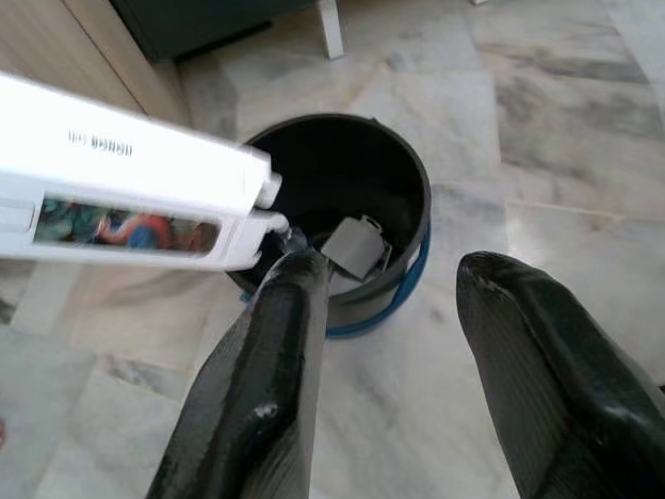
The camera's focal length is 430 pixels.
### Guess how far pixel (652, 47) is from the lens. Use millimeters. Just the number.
980

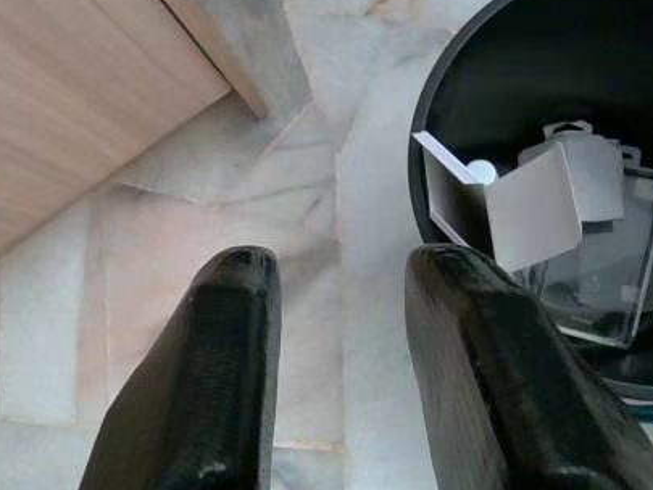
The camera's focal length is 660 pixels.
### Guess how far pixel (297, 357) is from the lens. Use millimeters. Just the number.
734

